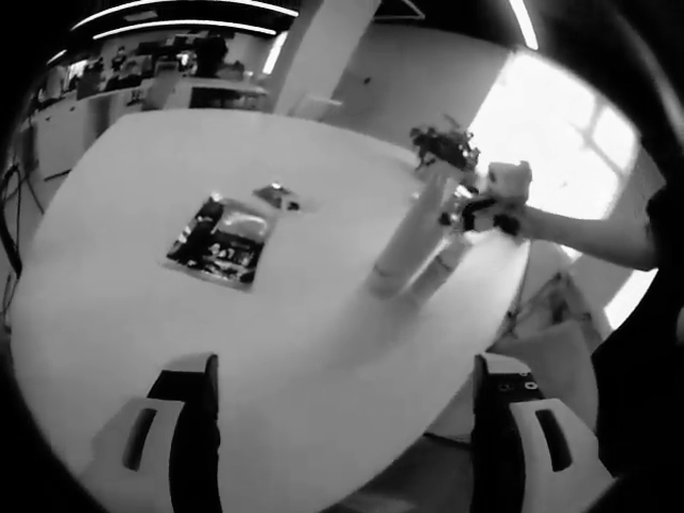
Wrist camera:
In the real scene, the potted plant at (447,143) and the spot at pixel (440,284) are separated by 83 centimetres, point to point.
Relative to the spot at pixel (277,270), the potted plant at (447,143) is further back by 58 centimetres.
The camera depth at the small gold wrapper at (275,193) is 39 centimetres.
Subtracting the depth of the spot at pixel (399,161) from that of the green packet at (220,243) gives -79 centimetres.
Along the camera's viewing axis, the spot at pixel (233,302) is 21 centimetres out.
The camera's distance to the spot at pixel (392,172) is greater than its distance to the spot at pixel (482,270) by 29 centimetres.
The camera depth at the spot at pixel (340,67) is 222 centimetres.
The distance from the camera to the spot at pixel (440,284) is 29 centimetres.
